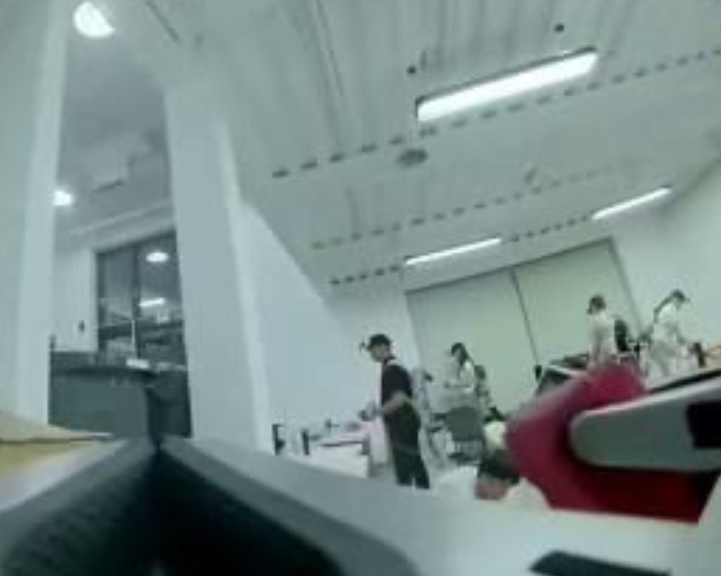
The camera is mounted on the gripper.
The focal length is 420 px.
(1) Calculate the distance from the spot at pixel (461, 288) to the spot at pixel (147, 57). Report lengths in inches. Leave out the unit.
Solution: 173.3
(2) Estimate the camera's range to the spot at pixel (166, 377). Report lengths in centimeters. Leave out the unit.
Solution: 156.9
